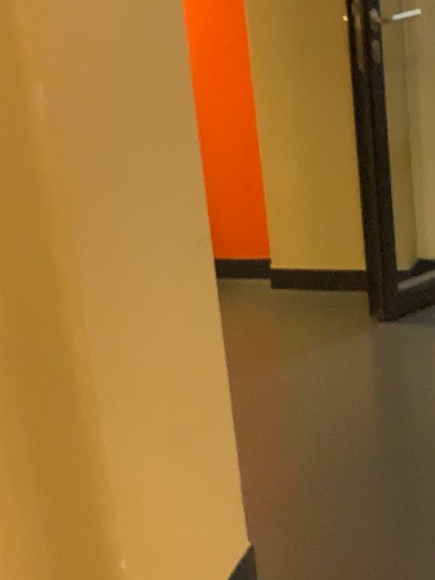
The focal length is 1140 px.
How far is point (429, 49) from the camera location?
164 inches

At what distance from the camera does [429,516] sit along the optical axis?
2.72 meters

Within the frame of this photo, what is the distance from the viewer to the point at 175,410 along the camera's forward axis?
220 cm

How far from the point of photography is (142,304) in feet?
6.81

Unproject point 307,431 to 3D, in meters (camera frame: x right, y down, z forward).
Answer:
(0.26, 0.40, 3.23)

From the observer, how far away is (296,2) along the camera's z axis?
4.09 meters

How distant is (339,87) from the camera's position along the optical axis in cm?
410

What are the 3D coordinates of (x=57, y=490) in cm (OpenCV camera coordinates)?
(-28, 35, 197)

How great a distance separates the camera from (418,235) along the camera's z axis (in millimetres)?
4321

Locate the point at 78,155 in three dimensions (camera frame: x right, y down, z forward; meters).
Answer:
(-0.23, -0.22, 1.85)

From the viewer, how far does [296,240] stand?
174 inches

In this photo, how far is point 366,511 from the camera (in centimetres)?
278
